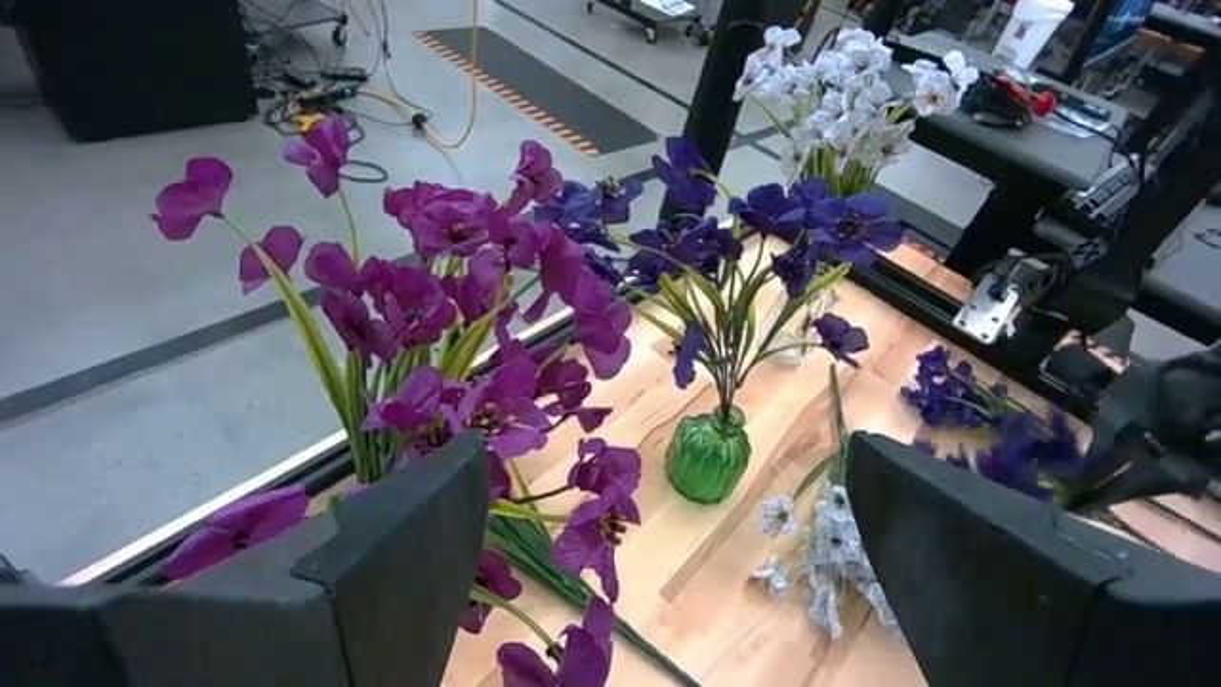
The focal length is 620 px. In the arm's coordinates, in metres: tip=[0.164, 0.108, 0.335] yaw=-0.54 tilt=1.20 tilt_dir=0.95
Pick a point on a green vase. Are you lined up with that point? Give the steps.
Green vase: pixel (708, 455)
Going straight down, the gripper lands: below the image
Error right in the image ≈ 0.128 m
Error up in the image ≈ 0.251 m
Image right, in the arm's axes = (cos(yaw), sin(yaw)) = (cos(-0.54), sin(-0.54)) = (0.858, -0.514)
Image up, in the arm's axes = (-sin(yaw), cos(yaw)) = (0.514, 0.858)
Move = error right × image right + error up × image up = 0.128 × (0.858, -0.514) + 0.251 × (0.514, 0.858) = (0.239, 0.150) m
Goal = tip + move = (0.164, 0.108) + (0.239, 0.150) = (0.403, 0.258) m
Distance to move = √(0.239² + 0.150²) = 0.282 m
Lined up (within 0.02 m)? 0.282 ≥ 0.02, so no
